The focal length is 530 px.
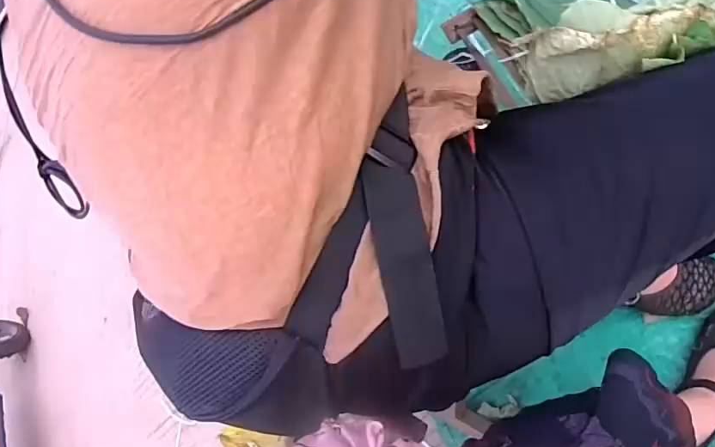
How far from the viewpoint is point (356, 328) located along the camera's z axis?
307 mm

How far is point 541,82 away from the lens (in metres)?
0.38

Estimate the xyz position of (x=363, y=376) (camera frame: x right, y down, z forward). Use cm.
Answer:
(0.2, 9.5, 32.2)

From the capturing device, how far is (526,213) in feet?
1.05

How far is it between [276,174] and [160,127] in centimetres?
7.0

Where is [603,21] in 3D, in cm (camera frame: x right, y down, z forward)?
(16.6, -14.6, 32.2)

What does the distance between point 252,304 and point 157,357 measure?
15.1cm

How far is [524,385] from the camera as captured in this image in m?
0.70

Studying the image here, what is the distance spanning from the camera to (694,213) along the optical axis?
0.29m

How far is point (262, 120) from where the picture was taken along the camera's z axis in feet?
0.89

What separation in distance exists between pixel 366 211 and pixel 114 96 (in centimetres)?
16.2

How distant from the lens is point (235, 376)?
336 mm

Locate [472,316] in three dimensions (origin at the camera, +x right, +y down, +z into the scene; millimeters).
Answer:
(73, 60, 329)

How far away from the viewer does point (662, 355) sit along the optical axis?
596 millimetres

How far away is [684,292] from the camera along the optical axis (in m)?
0.58
